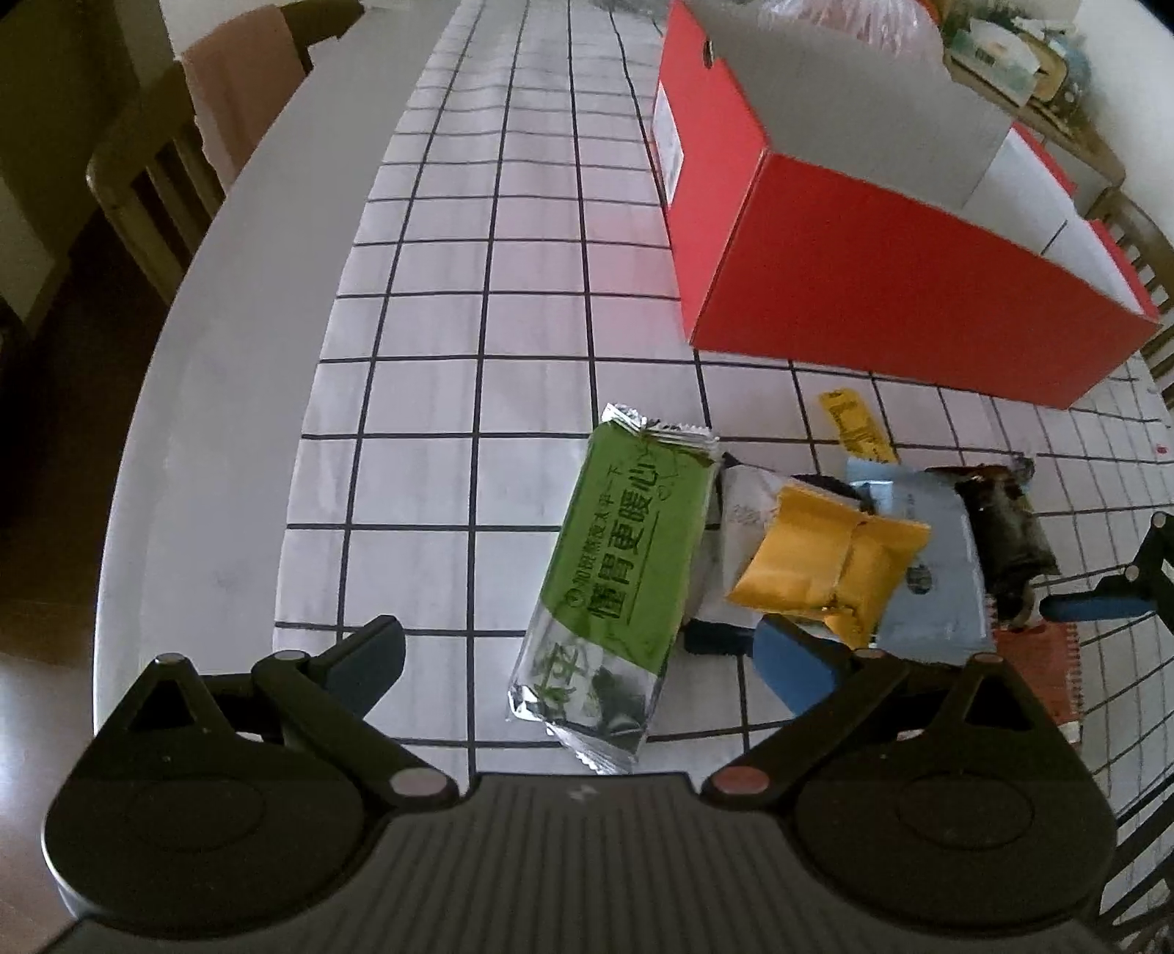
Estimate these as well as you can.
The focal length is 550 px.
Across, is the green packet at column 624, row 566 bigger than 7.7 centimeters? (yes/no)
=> no
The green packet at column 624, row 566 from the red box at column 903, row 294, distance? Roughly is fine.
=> approximately 16 centimeters
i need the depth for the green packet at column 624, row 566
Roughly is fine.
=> approximately 17 centimeters
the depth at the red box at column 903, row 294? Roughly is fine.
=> approximately 18 centimeters
